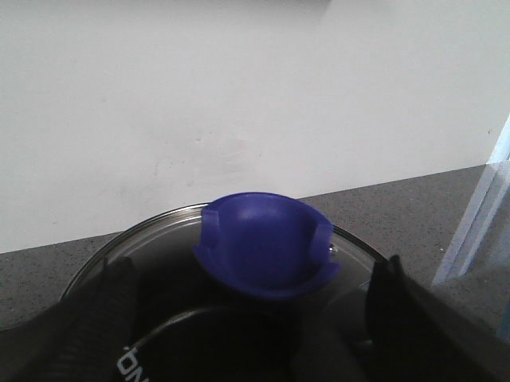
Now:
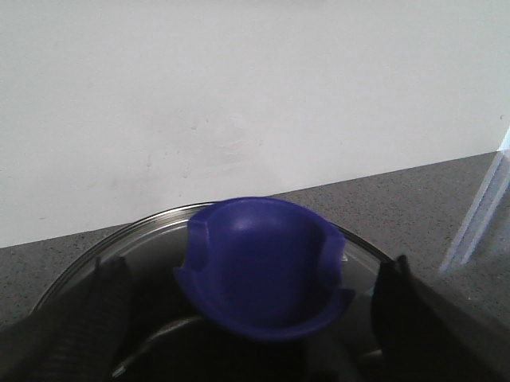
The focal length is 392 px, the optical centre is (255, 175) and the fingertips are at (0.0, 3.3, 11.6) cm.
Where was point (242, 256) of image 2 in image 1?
[247, 240]
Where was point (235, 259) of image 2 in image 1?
[241, 242]
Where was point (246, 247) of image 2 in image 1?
[250, 233]
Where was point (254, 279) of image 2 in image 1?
[257, 258]
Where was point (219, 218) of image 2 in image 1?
[227, 209]
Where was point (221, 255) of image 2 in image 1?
[230, 238]
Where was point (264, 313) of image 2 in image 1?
[265, 282]
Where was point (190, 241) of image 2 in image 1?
[204, 227]
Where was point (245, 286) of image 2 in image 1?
[249, 263]
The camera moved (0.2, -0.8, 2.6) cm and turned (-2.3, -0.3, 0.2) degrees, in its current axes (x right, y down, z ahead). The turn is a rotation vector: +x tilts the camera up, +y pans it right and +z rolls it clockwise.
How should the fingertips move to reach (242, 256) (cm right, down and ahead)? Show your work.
Match in image 1: (247, 240)
Lens distortion: small
Corrected for the turn = (247, 240) rotated by (2.3, 0.3, -0.2) degrees = (249, 224)
Parallax in y = 224 − 256 = -32 px
Pixels from centre = 224 − 175 = 49 px
Depth = (focal length × move down − pixels from centre × move ahead) / parallax = (392 × (-0.8) − 49 × 2.6) / (-32) = (-313.6 − 127.4) / (-32) = -441 / (-32) = 13.8 cm
Right of the camera = (x − centre x) × depth / focal length = (242 − 255) × 13.8 / 392 = -0.5 cm
Down from the camera = (y − centre y) × depth / focal length = (256 − 175) × 13.8 / 392 = 2.9 cm
Offset = (right, down, depth) − fingertips = (-0.5, 2.9, 13.8) − (0.0, 3.3, 11.6) = (-0.5, -0.4, 2.2) cm
If I closed now, would that point be between the fingertips? no
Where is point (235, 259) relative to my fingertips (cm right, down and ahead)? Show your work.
Match in image 1: (241, 242)
Lens distortion: small
Corrected for the turn = (241, 242) rotated by (2.3, 0.3, -0.2) degrees = (243, 226)
Parallax in y = 226 − 259 = -33 px
Pixels from centre = 226 − 175 = 51 px
Depth = (focal length × move down − pixels from centre × move ahead) / parallax = (392 × (-0.8) − 51 × 2.6) / (-33) = (-313.6 − 132.6) / (-33) = -446.2 / (-33) = 13.5 cm
Right of the camera = (x − centre x) × depth / focal length = (235 − 255) × 13.5 / 392 = -0.7 cm
Down from the camera = (y − centre y) × depth / focal length = (259 − 175) × 13.5 / 392 = 2.9 cm
Offset = (right, down, depth) − fingertips = (-0.7, 2.9, 13.5) − (0.0, 3.3, 11.6) = (-0.7, -0.4, 1.9) cm
If I closed now, would that point be between the fingertips? no
